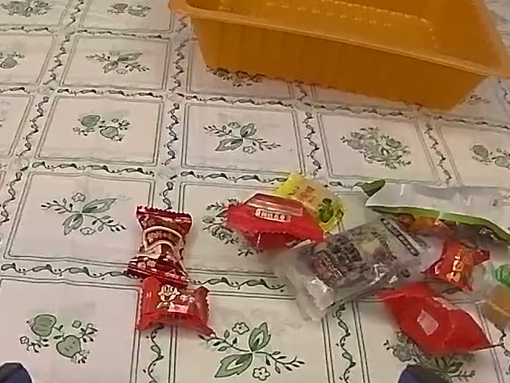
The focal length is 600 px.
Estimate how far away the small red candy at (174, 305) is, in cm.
31.7
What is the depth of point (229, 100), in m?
0.455
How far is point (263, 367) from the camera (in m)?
0.302
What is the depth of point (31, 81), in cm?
45.2
